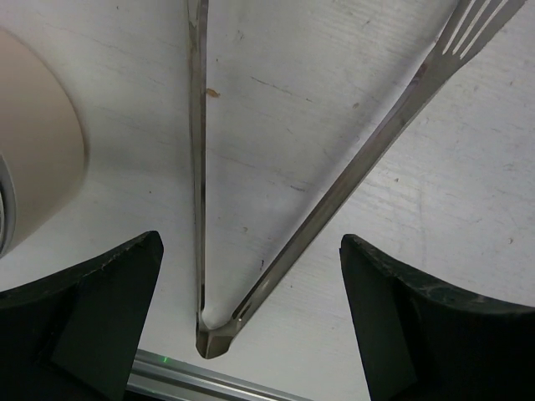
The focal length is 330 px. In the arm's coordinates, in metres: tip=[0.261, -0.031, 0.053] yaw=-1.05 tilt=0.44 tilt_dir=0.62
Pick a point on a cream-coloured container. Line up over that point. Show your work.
Cream-coloured container: at (42, 141)
Where the gripper would land: (256, 200)
Gap right in the picture ~ -0.092 m
Gap up in the picture ~ 0.043 m
Picture right, in the arm's axes = (cos(yaw), sin(yaw)) = (cos(-1.05), sin(-1.05)) = (0.498, -0.867)
Picture up, in the arm's axes = (-sin(yaw), cos(yaw)) = (0.867, 0.498)
Move = gap right * picture right + gap up * picture up = -0.092 * (0.498, -0.867) + 0.043 * (0.867, 0.498) = (-0.009, 0.101) m
Target = tip + move = (0.261, -0.031) + (-0.009, 0.101) = (0.252, 0.070) m
Distance to move = sqrt((-0.009)**2 + 0.101**2) = 0.101 m
Already lined up (within 0.02 m)? 0.101 >= 0.02, so no
